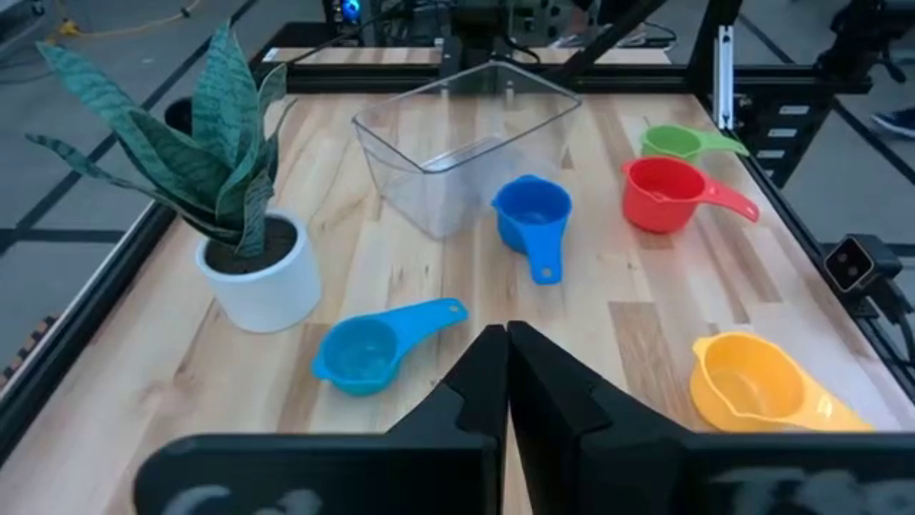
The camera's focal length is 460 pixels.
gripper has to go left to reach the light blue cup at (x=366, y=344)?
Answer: yes
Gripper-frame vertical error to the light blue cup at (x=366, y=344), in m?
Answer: 0.148 metres down
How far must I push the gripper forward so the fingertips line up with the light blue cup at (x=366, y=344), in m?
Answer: roughly 0.257 metres
